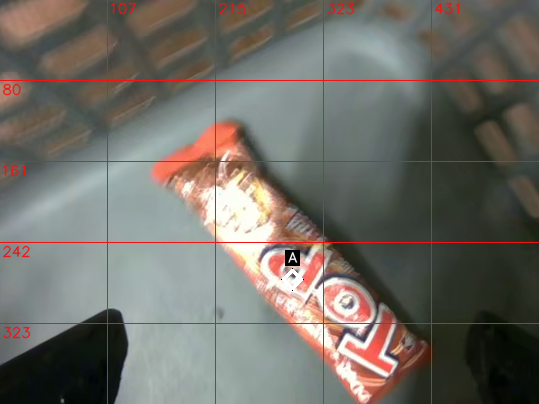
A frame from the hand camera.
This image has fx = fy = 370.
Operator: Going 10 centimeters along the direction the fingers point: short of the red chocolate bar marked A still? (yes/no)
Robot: No
